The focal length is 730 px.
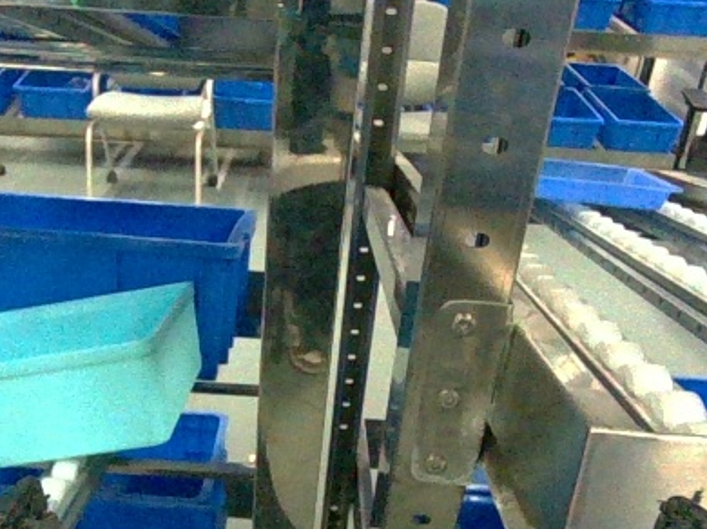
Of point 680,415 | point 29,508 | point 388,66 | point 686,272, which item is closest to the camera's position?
point 29,508

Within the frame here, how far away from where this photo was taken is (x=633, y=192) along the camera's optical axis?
3.297ft

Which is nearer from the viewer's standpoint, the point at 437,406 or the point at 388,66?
the point at 437,406

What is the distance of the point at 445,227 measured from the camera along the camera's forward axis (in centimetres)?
39.0

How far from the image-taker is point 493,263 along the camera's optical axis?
398 millimetres

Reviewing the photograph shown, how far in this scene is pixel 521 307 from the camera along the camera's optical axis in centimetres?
43.1

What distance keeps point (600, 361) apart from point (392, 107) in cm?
60.8

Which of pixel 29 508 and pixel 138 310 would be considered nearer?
pixel 29 508

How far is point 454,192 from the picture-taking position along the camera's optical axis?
1.253ft

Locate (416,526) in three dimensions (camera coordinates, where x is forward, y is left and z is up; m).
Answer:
(0.490, -0.043, -0.181)

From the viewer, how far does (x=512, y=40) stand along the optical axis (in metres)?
0.35

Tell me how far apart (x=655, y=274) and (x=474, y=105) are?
439 millimetres

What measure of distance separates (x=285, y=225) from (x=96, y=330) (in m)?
0.54

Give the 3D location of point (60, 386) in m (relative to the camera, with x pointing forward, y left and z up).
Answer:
(0.604, 0.255, -0.106)

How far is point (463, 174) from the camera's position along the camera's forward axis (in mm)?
378

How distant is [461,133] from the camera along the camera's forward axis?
1.212ft

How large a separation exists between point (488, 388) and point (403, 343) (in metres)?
0.06

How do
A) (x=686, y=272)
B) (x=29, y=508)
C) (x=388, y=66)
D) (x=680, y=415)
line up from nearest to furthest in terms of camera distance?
(x=29, y=508) → (x=680, y=415) → (x=686, y=272) → (x=388, y=66)

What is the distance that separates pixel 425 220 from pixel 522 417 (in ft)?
0.38

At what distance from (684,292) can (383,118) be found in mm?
492

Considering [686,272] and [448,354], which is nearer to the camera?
[448,354]

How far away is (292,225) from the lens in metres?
0.37

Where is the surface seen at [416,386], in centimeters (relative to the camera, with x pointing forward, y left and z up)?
(42.8, -3.7, -7.3)
